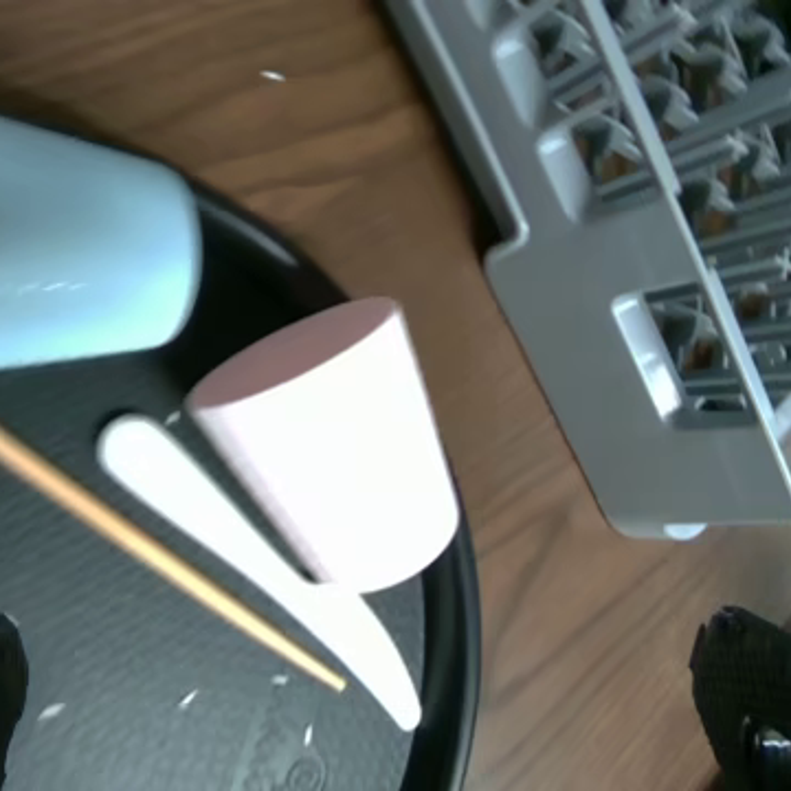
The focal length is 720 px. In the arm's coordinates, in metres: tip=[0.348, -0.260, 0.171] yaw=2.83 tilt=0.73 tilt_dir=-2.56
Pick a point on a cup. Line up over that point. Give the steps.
Cup: pixel (308, 409)
Going straight down, the gripper lands at: (113, 533)
Gap right in the image ≈ 0.044 m
Gap up in the image ≈ 0.040 m
Image right, in the arm's axes = (cos(yaw), sin(yaw)) = (cos(2.83), sin(2.83)) = (-0.952, 0.307)
Image up, in the arm's axes = (-sin(yaw), cos(yaw)) = (-0.307, -0.952)
Move = gap right × image right + gap up × image up = 0.044 × (-0.952, 0.307) + 0.040 × (-0.307, -0.952) = (-0.054, -0.025) m
Target = tip + move = (0.348, -0.260) + (-0.054, -0.025) = (0.294, -0.285) m
Length of the move = √((-0.054)² + (-0.025)²) = 0.060 m
Already lined up (within 0.02 m)? 0.060 ≥ 0.02, so no
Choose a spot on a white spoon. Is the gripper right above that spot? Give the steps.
White spoon: pixel (143, 458)
Going straight down, the gripper lands at: (113, 533)
Gap right in the image ≈ 0.008 m
Gap up in the image ≈ 0.026 m
Image right, in the arm's axes = (cos(yaw), sin(yaw)) = (cos(2.83), sin(2.83)) = (-0.952, 0.307)
Image up, in the arm's axes = (-sin(yaw), cos(yaw)) = (-0.307, -0.952)
Move = gap right × image right + gap up × image up = 0.008 × (-0.952, 0.307) + 0.026 × (-0.307, -0.952) = (-0.016, -0.022) m
Target = tip + move = (0.348, -0.260) + (-0.016, -0.022) = (0.332, -0.282) m
Length of the move = √((-0.016)² + (-0.022)²) = 0.027 m
Lined up (within 0.02 m)? 0.027 ≥ 0.02, so no
